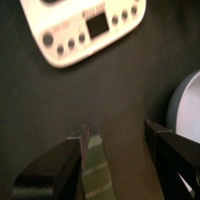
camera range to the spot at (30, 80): 23.6 cm
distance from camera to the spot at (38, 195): 7.0 cm
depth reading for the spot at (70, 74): 24.5 cm
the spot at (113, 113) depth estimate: 25.5 cm
